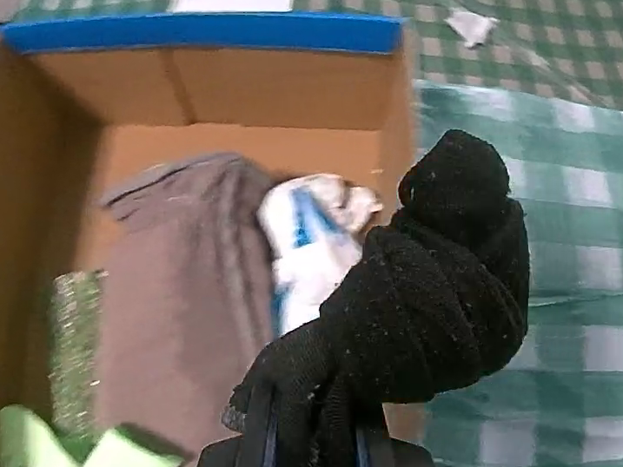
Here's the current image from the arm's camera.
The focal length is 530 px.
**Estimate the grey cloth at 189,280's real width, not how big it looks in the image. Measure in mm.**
87 mm

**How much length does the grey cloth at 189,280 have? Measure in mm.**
146 mm

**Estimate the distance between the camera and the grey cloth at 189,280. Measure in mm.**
252 mm

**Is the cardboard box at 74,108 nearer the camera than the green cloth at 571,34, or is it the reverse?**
the cardboard box

